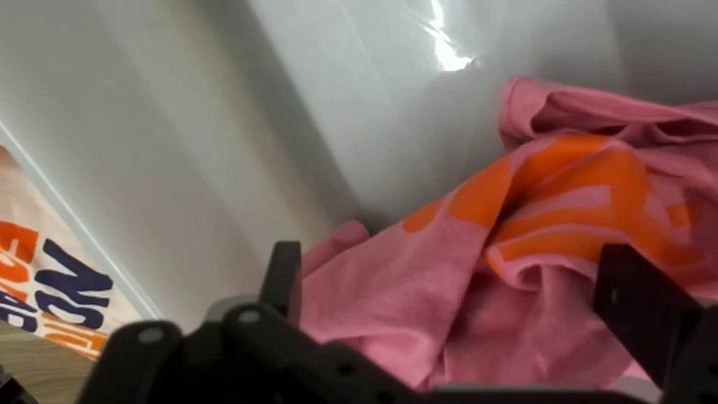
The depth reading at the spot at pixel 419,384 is 0.201 m.
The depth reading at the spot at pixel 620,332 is 0.150 m.
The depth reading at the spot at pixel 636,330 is 0.142 m.
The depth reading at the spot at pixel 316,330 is 0.196 m.
